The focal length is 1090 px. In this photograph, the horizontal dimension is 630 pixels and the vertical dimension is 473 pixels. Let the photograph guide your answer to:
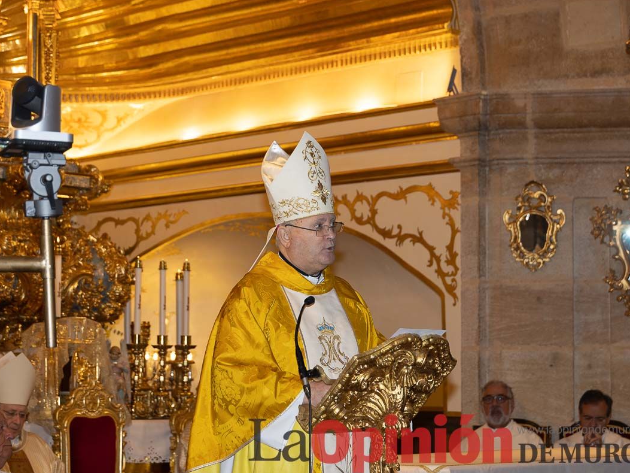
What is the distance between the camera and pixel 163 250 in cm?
880

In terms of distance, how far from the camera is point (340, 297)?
11.6ft

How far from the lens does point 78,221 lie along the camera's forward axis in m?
9.18

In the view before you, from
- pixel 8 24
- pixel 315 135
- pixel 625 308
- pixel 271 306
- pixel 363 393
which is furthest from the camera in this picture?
pixel 8 24

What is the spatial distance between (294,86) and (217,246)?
1.60 metres

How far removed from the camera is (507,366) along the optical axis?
5788mm

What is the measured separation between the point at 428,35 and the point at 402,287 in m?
1.75

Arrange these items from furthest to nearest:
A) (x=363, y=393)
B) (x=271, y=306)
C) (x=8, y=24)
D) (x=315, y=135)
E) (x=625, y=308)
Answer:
(x=8, y=24) > (x=315, y=135) > (x=625, y=308) > (x=271, y=306) > (x=363, y=393)

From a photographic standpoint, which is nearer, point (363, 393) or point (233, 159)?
point (363, 393)

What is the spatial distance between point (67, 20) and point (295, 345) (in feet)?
21.9

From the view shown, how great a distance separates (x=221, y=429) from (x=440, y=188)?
369 centimetres

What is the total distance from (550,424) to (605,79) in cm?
183

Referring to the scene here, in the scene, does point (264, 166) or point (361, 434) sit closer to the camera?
point (361, 434)

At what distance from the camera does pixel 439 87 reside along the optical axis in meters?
6.88

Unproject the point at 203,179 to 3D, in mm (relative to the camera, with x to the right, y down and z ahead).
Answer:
(-850, -432, 8310)

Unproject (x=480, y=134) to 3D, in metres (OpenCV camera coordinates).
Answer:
(0.91, -0.56, 5.99)

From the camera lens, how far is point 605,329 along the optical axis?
571 centimetres

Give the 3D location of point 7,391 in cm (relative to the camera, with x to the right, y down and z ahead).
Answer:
(-122, 61, 430)

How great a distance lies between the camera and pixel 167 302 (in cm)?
943

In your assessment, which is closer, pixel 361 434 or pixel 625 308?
pixel 361 434

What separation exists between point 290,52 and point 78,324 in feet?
10.6

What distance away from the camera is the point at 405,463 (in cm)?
354

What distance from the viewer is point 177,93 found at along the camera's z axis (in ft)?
29.5
